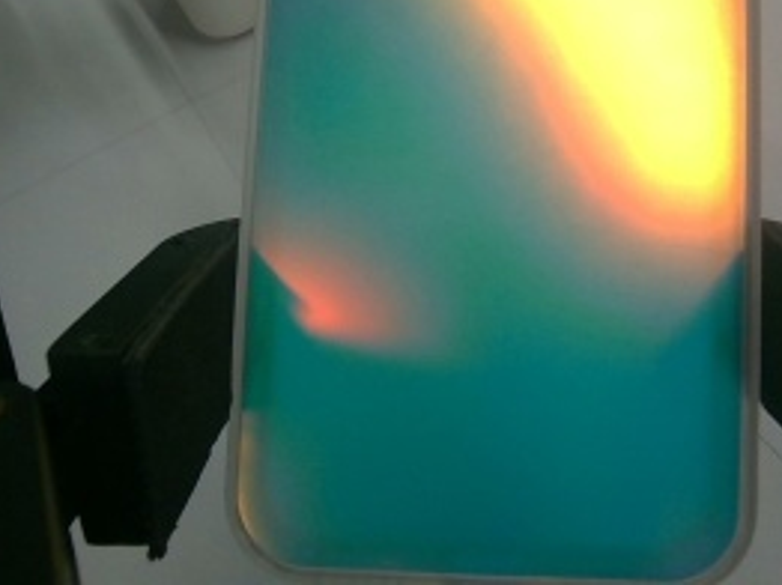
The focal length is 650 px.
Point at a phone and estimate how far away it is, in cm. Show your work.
Position in the image: (502, 240)
Opposite edges: (242, 218), (746, 226)
Size in the image = √((746 − 242)² + (226 − 218)²) = 504 px
Actual size ≈ 6.4 cm
Distance from the camera = focal length × actual size / size in the image = 650 × 6.4 / 504 = 8.3 cm
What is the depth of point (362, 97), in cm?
8.3
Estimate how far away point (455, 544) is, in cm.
8.0
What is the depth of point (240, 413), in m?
0.08
